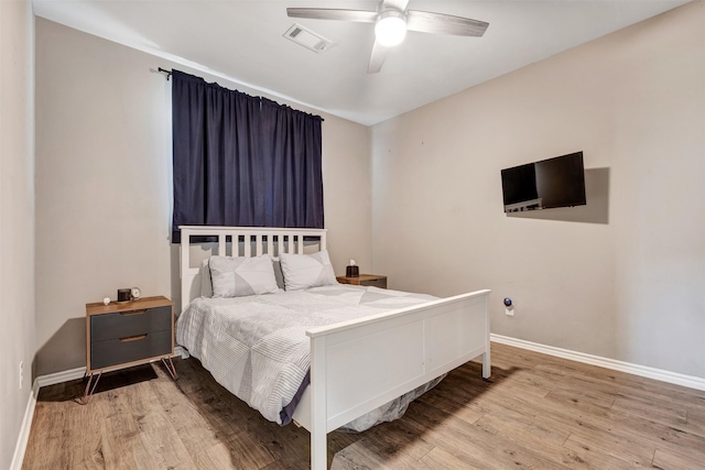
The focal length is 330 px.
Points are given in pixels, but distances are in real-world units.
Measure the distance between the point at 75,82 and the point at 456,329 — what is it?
352 centimetres

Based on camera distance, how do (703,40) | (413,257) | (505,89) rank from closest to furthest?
(703,40) < (505,89) < (413,257)

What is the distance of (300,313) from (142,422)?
110 centimetres

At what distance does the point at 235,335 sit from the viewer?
204 cm

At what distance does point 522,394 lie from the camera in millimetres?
2260

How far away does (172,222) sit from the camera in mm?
3041

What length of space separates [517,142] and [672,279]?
169cm

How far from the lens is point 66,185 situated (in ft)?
8.37

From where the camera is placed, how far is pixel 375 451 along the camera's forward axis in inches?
64.5

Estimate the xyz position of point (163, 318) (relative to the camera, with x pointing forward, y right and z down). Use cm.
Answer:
(249, -145, 64)

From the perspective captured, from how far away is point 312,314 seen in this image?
7.13 ft

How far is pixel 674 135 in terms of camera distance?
243 cm

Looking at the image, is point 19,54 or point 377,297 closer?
point 19,54

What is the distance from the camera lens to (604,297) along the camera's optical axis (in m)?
2.75

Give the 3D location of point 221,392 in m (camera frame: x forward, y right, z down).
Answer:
(2.29, -0.92, 1.11)

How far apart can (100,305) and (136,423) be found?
1044mm

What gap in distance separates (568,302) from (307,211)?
9.40 feet

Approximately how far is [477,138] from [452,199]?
72 cm

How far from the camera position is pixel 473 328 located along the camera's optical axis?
8.05ft

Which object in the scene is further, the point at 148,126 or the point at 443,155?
the point at 443,155

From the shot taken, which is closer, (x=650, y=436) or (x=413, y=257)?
(x=650, y=436)

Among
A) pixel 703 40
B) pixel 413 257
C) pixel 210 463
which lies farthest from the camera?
pixel 413 257

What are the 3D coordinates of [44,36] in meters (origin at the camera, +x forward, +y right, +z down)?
(2.49, -2.35, -1.52)
